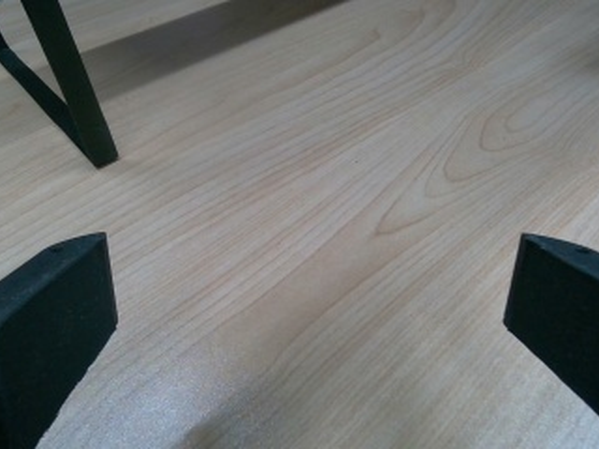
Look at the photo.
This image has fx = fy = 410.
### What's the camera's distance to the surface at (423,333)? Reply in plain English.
Along the camera's viewing axis, the surface at (423,333) is 6.3 in out.

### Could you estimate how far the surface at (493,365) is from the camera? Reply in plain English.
Seen from the camera, the surface at (493,365) lies at a depth of 5.9 in.

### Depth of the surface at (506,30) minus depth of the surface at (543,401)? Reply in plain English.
The depth of the surface at (506,30) exceeds that of the surface at (543,401) by 8.1 in.

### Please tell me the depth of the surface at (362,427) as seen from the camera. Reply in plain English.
The camera is separated from the surface at (362,427) by 5.4 in.

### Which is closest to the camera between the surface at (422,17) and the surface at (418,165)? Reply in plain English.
In the depth comparison of the surface at (422,17) and the surface at (418,165), the closer one is the surface at (418,165).

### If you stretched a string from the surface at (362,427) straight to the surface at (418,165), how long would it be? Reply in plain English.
In the real scene, the surface at (362,427) and the surface at (418,165) are separated by 5.7 in, point to point.

